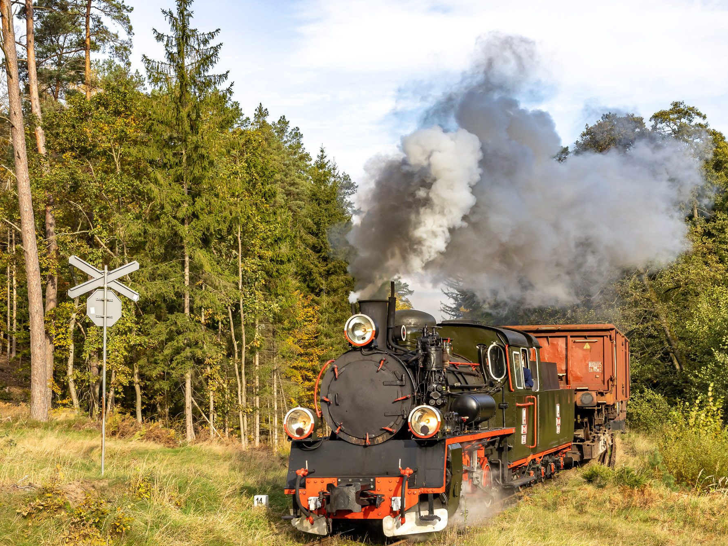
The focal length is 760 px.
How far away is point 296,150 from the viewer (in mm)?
48590

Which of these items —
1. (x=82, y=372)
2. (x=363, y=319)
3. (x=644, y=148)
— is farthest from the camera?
(x=82, y=372)

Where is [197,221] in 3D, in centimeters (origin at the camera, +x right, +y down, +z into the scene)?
(-460, -139, 2144)

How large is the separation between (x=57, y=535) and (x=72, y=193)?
18.4 meters

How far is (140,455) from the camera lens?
1610 centimetres

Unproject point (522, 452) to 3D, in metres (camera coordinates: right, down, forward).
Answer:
(2.44, 2.76, 11.57)

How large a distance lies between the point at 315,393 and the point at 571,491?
5.88m

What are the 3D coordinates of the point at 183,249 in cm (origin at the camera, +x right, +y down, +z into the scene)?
(-516, -64, 2217)

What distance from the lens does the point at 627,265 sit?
65.0 ft

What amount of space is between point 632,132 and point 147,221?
1829 cm

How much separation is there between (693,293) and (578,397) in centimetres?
1723

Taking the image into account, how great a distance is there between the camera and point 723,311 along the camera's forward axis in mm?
23491

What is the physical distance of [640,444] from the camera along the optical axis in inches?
915

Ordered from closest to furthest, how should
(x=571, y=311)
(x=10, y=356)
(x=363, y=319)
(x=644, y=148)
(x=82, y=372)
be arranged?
(x=363, y=319) < (x=644, y=148) < (x=82, y=372) < (x=571, y=311) < (x=10, y=356)

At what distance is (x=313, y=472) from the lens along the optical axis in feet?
30.4

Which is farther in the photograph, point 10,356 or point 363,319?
point 10,356

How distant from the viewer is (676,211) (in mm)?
21063

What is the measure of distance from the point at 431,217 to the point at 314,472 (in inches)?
217

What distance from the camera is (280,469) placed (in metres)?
15.2

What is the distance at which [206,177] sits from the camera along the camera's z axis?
21.7 meters

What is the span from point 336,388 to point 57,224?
22.6 meters

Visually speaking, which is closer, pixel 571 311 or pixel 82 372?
pixel 82 372

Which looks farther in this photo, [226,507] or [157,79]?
[157,79]
